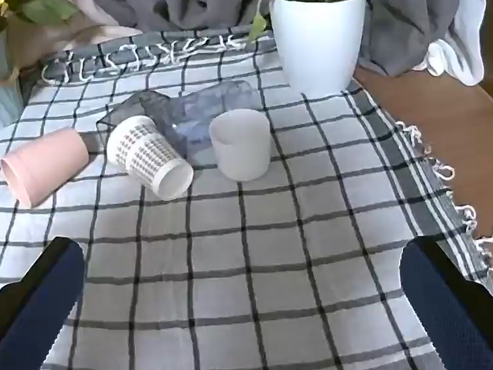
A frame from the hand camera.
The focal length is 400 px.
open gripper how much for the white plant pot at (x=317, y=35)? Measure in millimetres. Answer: About 117 millimetres, judging by the image.
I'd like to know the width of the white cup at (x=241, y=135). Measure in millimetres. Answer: I'd put it at 63 millimetres.
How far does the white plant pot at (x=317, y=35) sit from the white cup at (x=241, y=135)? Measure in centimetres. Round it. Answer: About 18 centimetres apart.
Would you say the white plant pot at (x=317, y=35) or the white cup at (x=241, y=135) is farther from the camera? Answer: My answer is the white plant pot.
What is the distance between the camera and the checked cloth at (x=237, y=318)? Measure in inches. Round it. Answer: About 13 inches.
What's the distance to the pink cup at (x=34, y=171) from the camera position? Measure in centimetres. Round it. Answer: Looks like 43 centimetres.
